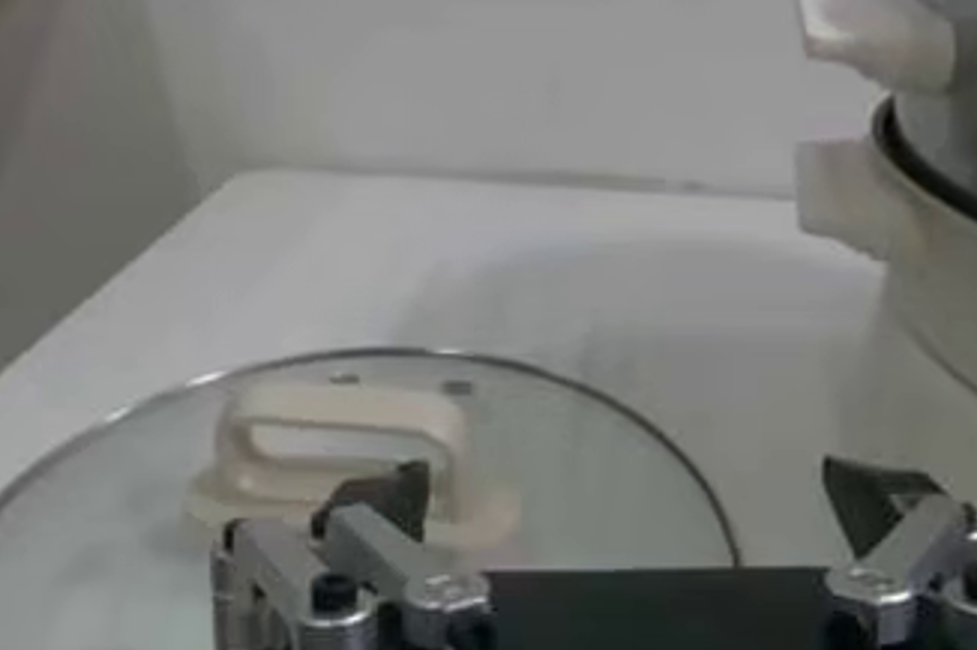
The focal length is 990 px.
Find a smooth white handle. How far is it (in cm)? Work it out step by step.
Position in the image: (873, 28)
Endpoints: (804, 37), (954, 37)
Apparent size = 954 - 804 = 150 px
Physical size ~ 4.5 cm
Distance = focal length * physical size / apparent size = 990 * 4.5 / 150 = 29.7 cm
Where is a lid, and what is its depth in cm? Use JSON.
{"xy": [52, 648], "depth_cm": 31.9}
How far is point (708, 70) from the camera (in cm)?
67.2
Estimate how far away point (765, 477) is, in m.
0.414
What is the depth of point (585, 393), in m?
0.459
